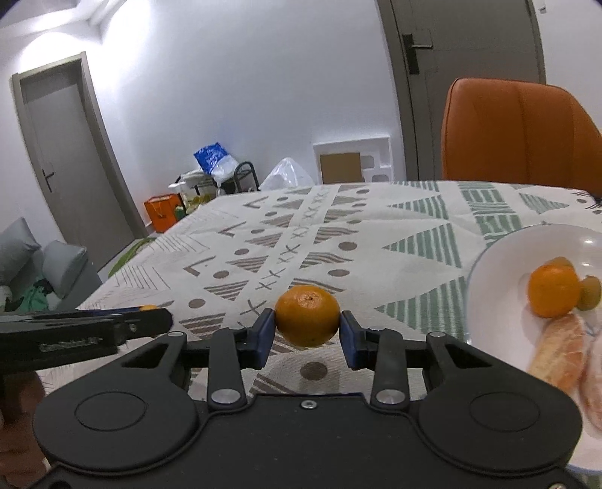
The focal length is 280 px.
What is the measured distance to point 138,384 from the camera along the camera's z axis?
5.3 cm

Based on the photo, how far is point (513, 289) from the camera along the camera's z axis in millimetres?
165

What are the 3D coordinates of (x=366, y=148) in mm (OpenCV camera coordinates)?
(324, -570, 1511)

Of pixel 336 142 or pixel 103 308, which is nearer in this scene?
pixel 103 308

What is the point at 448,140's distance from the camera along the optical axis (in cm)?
47.4

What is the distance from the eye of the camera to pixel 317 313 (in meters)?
0.123

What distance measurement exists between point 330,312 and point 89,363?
266mm

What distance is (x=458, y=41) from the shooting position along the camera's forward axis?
98.7 centimetres

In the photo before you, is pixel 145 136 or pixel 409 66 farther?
pixel 145 136

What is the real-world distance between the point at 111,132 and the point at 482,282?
2.872m

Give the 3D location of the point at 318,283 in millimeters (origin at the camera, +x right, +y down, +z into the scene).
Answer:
(7, 30, 237)

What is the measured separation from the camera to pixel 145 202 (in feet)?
7.497

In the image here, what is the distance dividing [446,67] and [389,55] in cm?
30.9

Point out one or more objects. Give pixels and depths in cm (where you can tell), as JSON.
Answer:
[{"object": "orange", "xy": [306, 314], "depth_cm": 12.3}, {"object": "small greenish fruit", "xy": [589, 297]}, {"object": "white plate", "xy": [500, 270], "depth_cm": 16.8}]

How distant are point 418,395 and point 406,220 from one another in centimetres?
20.8

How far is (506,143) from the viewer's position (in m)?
0.479

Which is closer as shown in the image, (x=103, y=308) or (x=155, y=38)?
(x=103, y=308)

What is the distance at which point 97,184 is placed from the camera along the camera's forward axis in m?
2.010
